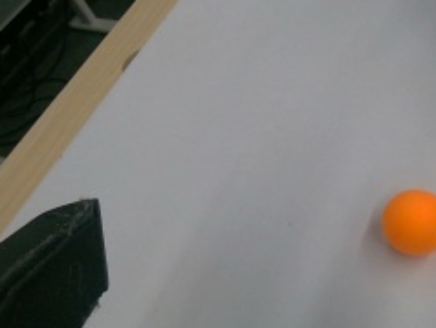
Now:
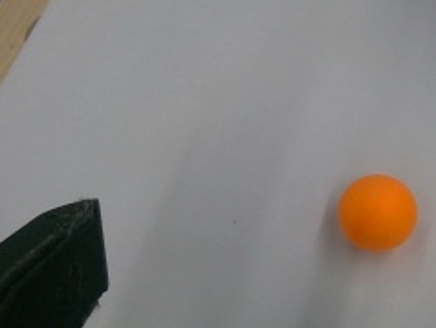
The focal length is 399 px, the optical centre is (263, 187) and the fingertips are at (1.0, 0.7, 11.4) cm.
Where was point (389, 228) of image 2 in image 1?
[424, 237]
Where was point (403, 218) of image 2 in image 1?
out of view
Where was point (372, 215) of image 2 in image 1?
[409, 225]
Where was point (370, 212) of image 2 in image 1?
[407, 223]
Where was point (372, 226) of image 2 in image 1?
[409, 235]
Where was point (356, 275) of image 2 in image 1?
[392, 279]
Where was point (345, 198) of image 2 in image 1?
[387, 210]
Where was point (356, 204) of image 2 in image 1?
[396, 215]
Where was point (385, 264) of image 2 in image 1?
[419, 270]
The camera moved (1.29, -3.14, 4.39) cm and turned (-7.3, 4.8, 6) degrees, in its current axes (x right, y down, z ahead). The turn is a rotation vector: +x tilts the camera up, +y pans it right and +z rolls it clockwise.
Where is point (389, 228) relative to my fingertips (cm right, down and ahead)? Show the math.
Match in image 1: (424, 237)
Lens distortion: small
Without the rotation = (424, 237) rotated by (7.3, -4.8, -6) degrees = (387, 170)
Disparity in y = 170 - 228 = -58 px
Pixels from centre = 170 - 187 = -17 px
Depth = (focal length × move down - pixels from centre × move ahead) / disparity = (399 × (-3.14) - (-17) × 4.39) / (-58) = (-1252.86 - (-74.63)) / (-58) = -1178.23 / (-58) = 20.3 cm
Right of the camera = (x - centre x) × depth / focal length = (389 - 263) × 20.3 / 399 = 6.4 cm
Down from the camera = (y - centre y) × depth / focal length = (228 - 187) × 20.3 / 399 = 2.1 cm
Offset = (right, down, depth) - fingertips = (6.4, 2.1, 20.3) - (1.0, 0.7, 11.4) = (5.4, 1.4, 8.9) cm
If I closed now, would that point be between the fingertips? no
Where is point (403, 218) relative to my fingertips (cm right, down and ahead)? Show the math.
Match in image 1: out of view, so can't triangulate
Depth by eye ≈ 19.4 cm
Right of the camera = (x - centre x) × depth / focal length = (403 - 263) × 19.4 / 399 = 6.8 cm
Down from the camera = (y - centre y) × depth / focal length = (218 - 187) × 19.4 / 399 = 1.5 cm
Offset = (right, down, depth) - fingertips = (6.8, 1.5, 19.4) - (1.0, 0.7, 11.4) = (5.8, 0.8, 8.0) cm
If I closed now, would that point be between the fingertips? no
